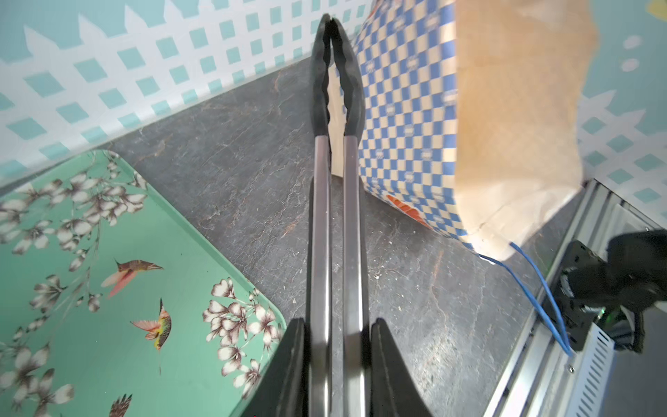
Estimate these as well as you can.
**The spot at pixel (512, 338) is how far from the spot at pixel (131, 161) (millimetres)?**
702 millimetres

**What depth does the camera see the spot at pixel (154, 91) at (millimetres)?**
459 millimetres

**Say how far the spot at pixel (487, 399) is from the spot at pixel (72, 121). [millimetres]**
781 millimetres

